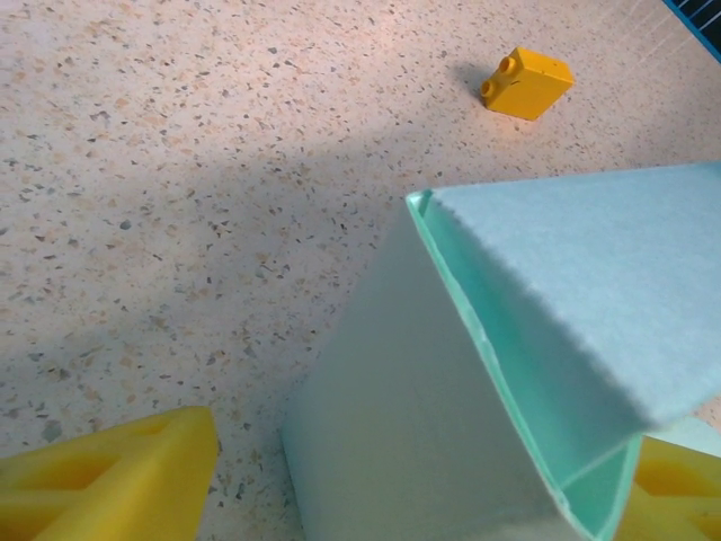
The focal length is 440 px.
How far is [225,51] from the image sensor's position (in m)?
0.188

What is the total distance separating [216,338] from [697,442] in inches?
8.39

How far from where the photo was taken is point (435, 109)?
23.1 centimetres

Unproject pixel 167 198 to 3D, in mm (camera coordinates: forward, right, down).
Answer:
(150, -66, -24)

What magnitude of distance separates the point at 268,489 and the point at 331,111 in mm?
155

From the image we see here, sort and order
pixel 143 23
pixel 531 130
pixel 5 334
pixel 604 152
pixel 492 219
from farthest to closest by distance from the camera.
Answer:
pixel 604 152 > pixel 531 130 > pixel 143 23 > pixel 5 334 > pixel 492 219

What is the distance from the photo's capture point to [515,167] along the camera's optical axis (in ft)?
0.786

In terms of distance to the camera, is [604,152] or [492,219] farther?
[604,152]

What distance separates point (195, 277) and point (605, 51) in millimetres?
380

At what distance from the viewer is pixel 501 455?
5.3cm

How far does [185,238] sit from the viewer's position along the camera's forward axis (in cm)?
14.7

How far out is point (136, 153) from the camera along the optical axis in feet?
0.498

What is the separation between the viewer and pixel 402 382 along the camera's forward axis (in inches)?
2.75

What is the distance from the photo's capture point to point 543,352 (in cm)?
5.3

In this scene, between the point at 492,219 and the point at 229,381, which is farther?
the point at 229,381

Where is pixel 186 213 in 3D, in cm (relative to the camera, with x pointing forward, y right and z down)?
(15.0, -6.0, -1.9)

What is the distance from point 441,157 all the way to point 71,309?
16.8 cm

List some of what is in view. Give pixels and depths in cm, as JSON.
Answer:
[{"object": "paper box", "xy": [451, 428], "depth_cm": 6.1}]
